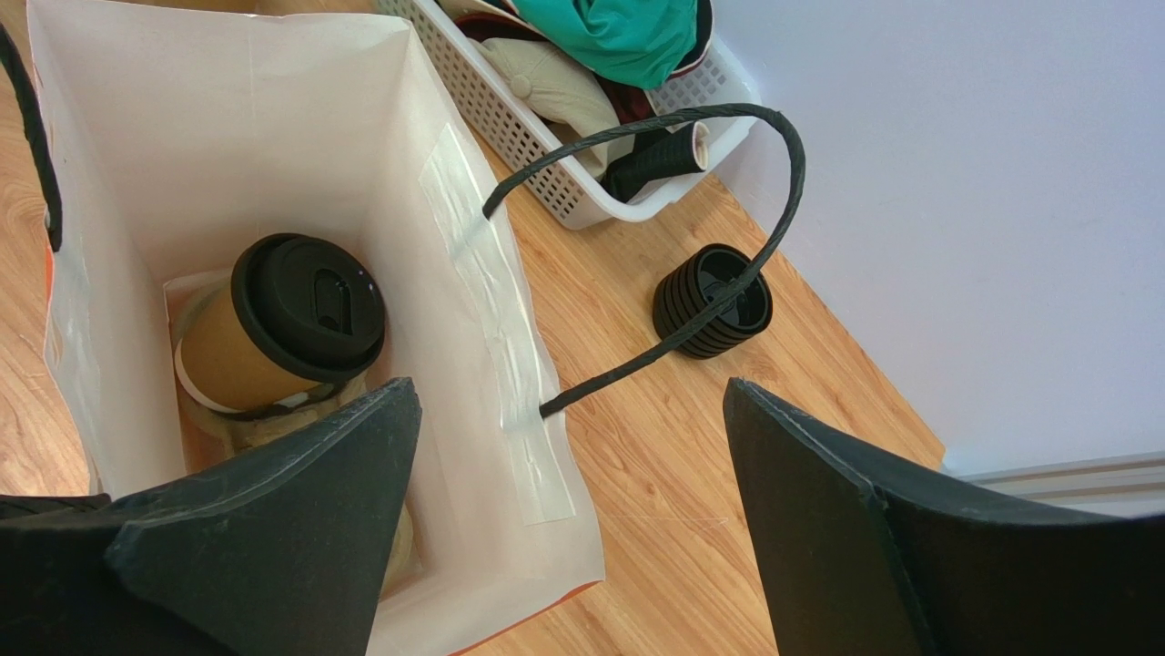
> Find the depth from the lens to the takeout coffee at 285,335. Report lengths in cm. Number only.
29.7
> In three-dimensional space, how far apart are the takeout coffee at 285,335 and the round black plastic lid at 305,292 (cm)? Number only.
2.6
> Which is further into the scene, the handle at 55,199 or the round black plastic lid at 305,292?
round black plastic lid
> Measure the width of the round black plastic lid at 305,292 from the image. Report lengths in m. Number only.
0.086
